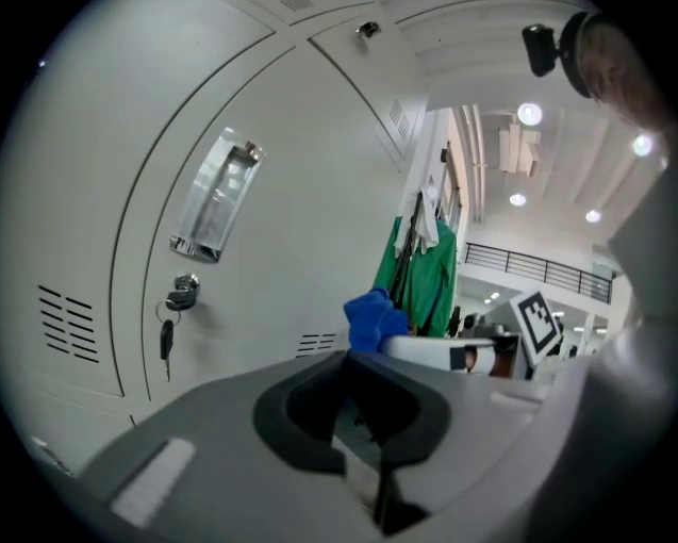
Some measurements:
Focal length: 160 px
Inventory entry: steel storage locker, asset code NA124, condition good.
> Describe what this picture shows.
A wide-angle view over a dark gripper shows a pale metal locker with keys hanging from its lock, with green and white garments hanging beyond it in a bright, high-ceilinged room.
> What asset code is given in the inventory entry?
NA124
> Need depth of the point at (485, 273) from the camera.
4339 millimetres
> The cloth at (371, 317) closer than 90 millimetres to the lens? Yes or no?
No
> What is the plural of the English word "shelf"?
The plural of "shelf" is "shelves".
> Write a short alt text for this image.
Fisheye view of a gripper in front of a light-coloured locker in a large indoor space.
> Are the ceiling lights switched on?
Yes, the ceiling lights are on.
